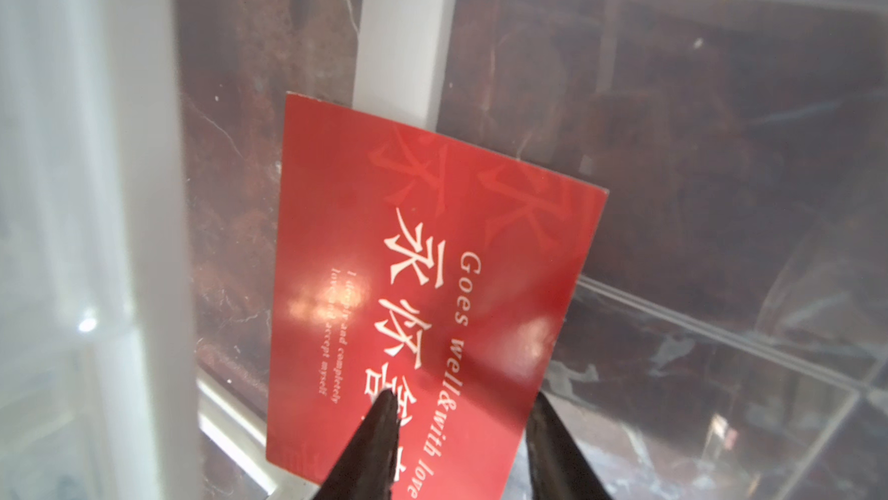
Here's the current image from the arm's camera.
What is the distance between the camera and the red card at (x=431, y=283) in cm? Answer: ~10 centimeters
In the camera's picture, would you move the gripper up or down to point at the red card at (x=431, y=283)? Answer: Up
